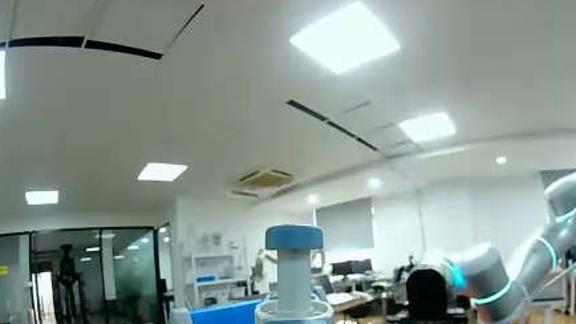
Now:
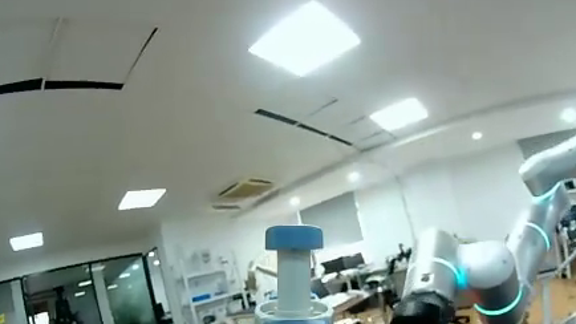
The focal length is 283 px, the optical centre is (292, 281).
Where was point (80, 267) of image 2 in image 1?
[90, 231]
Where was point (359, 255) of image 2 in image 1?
[367, 261]
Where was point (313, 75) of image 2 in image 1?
[349, 74]
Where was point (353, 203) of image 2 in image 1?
[369, 210]
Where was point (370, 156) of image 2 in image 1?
[393, 164]
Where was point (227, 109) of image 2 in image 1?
[260, 95]
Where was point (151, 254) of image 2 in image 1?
[163, 230]
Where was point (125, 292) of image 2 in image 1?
[131, 264]
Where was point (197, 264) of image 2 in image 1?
[206, 246]
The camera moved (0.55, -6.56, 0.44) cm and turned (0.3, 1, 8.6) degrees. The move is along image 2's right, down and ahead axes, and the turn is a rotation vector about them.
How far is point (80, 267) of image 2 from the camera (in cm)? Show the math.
In image 1: (90, 231)
Lens distortion: too large to triangulate
Depth by eye ≈ 453.4 cm
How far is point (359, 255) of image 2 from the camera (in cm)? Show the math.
In image 1: (367, 261)
Lens distortion: small
Corrected for the turn = (367, 261) rotated by (-0.3, -1, -8.6) degrees = (358, 252)
Parallax in y = 252 - 255 = -3 px, too small to triangulate
Depth by eye ≈ 581.6 cm
